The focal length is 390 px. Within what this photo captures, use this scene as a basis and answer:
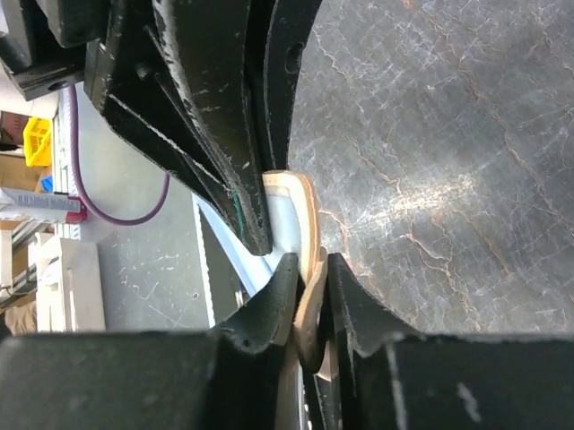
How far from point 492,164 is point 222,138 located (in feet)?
0.767

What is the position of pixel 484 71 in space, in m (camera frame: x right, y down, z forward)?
(0.150, -0.109, 0.280)

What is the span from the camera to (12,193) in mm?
637

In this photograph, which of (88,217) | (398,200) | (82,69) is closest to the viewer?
(82,69)

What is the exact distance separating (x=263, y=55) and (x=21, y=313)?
100.7 cm

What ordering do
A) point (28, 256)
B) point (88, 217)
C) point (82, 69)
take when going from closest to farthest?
point (82, 69)
point (88, 217)
point (28, 256)

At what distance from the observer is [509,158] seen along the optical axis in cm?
26.4

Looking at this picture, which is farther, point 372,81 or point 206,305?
point 206,305

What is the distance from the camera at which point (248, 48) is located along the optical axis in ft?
0.337

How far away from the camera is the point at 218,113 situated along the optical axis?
0.104 meters

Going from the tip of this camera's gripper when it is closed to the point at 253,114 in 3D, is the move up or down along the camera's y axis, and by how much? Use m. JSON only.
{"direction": "up", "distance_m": 0.048}

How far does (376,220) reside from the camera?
0.333 m

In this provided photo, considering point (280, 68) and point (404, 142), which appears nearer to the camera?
point (280, 68)

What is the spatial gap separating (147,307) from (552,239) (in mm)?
507

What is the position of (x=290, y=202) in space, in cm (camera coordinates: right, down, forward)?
(0.1, -0.4, 12.6)

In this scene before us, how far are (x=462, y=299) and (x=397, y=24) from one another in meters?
0.240

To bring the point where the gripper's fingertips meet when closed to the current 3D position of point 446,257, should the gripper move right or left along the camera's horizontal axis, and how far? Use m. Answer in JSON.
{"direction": "right", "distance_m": 0.111}

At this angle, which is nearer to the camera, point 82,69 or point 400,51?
point 82,69

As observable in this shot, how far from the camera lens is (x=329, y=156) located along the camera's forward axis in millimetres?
373

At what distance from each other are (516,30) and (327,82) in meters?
0.170

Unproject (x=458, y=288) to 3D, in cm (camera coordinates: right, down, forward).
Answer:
(12.9, 5.6, 28.1)

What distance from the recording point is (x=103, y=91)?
0.123 metres

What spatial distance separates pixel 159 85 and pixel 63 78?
0.102 feet

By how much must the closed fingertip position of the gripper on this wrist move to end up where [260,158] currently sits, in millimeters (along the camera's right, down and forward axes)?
(-20, -36, -22)

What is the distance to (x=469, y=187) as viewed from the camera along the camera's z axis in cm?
28.1

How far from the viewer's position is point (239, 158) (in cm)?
11.9

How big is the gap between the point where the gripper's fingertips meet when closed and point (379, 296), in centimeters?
19.5
